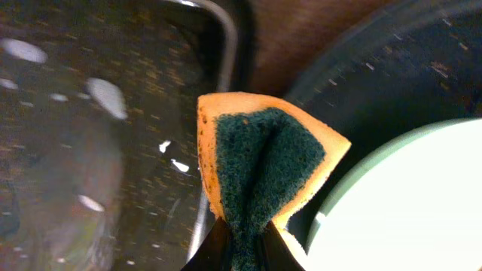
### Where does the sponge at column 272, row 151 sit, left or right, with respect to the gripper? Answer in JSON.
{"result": "right"}

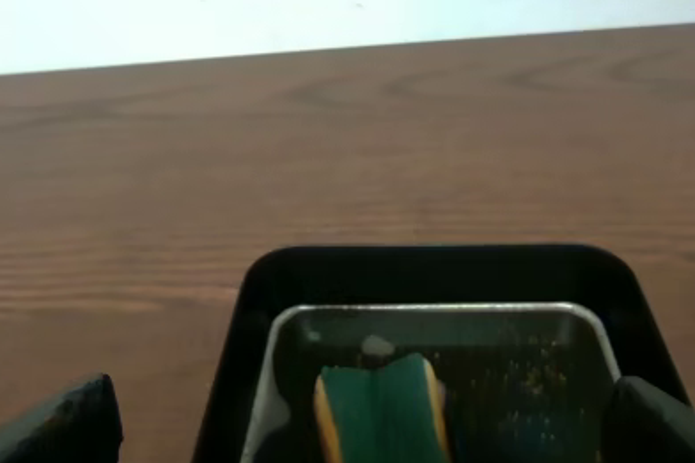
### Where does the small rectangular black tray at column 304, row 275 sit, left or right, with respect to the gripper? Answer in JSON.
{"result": "left"}

